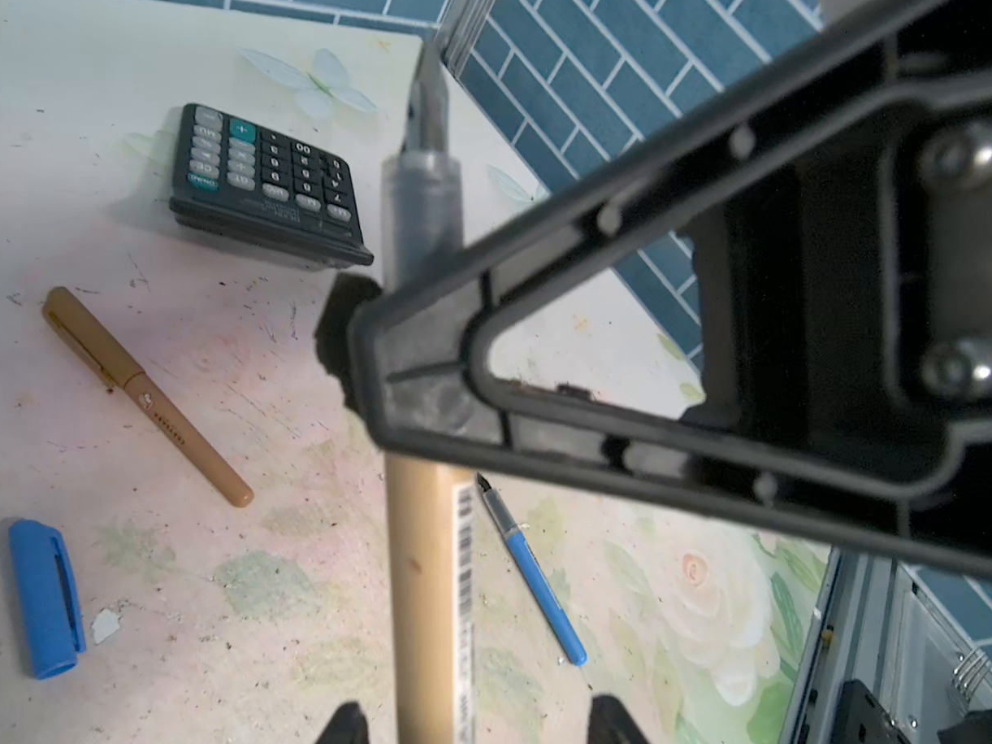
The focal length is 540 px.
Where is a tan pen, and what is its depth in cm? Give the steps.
Pixel: (75, 324)
Opposite edges: (47, 295), (246, 505)
Span in pixels = √((246 - 47)² + (505 - 295)²) = 289 px
Physical span ≈ 13.9 cm
Distance = focal length × physical span / span in pixels = 540 × 13.9 / 289 = 26.0 cm
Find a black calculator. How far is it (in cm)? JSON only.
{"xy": [260, 189], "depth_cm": 36.3}
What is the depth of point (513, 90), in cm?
68.7
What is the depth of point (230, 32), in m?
0.469
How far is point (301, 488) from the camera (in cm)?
30.0
